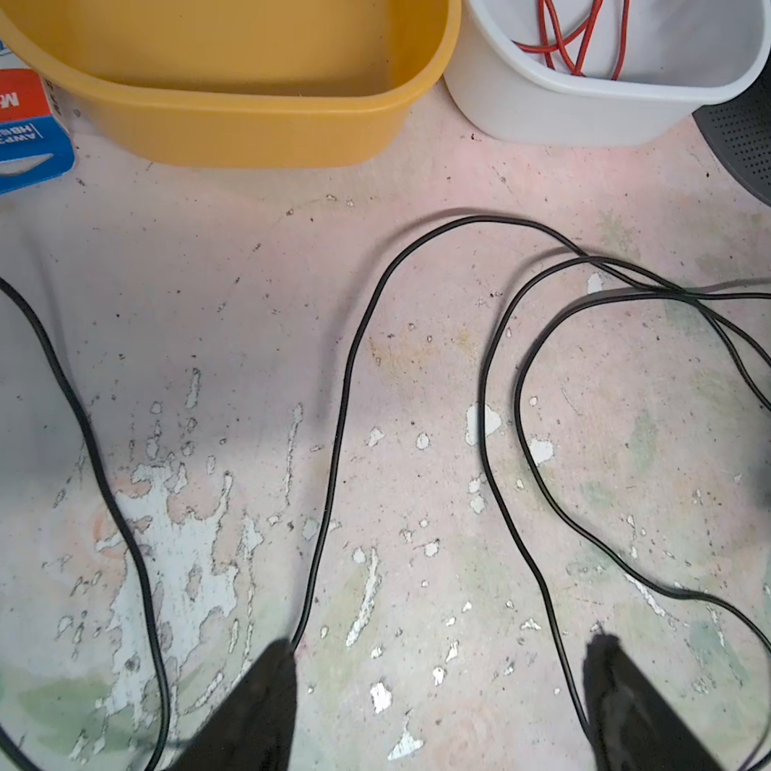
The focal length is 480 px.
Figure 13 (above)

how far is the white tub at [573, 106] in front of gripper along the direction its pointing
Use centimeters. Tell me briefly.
About 18.7 centimetres along the axis.

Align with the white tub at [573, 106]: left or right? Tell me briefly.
Right, that's it.

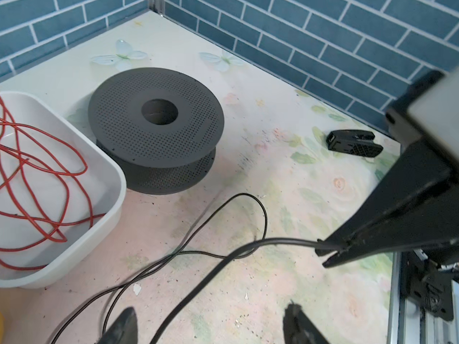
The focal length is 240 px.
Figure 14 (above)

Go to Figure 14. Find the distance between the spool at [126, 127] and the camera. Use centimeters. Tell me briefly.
The depth is 34.1 centimetres.

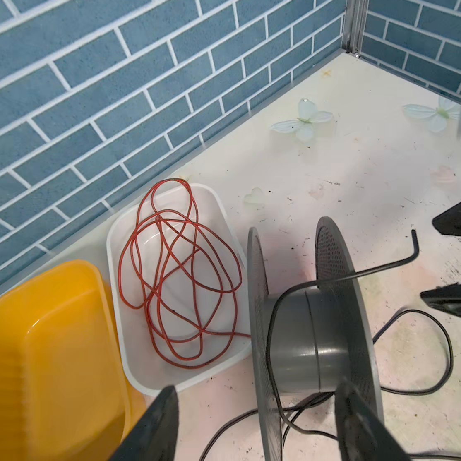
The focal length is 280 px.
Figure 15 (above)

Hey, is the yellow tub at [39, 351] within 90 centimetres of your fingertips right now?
Yes

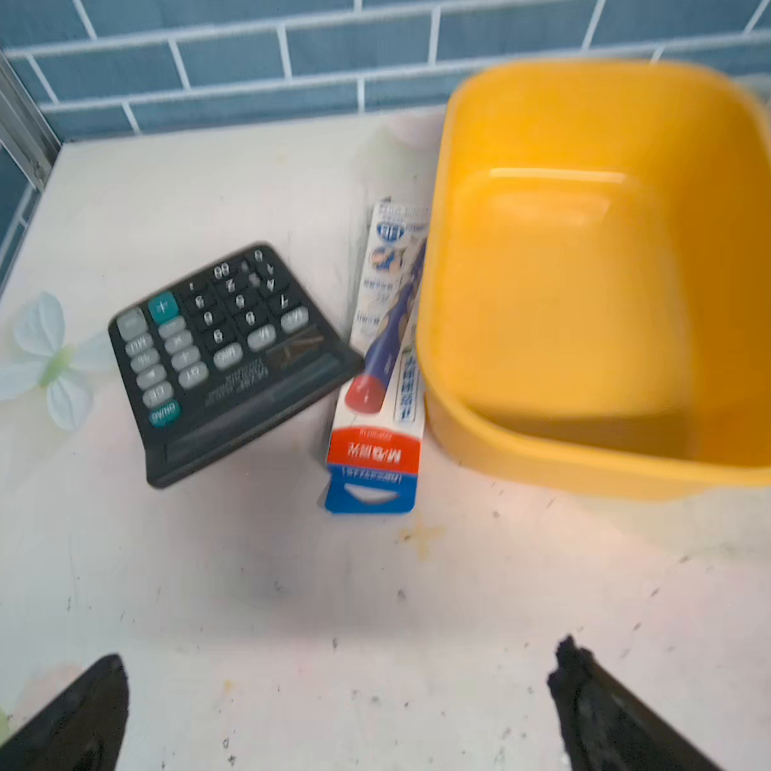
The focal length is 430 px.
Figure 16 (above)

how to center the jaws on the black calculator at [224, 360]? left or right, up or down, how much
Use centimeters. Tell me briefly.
Needs 6.1 centimetres left and 0.7 centimetres up to point at the black calculator at [224, 360].

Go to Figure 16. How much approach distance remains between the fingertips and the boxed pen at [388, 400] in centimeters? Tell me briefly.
It's 15.2 centimetres.

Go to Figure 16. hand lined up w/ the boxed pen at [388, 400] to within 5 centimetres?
Yes

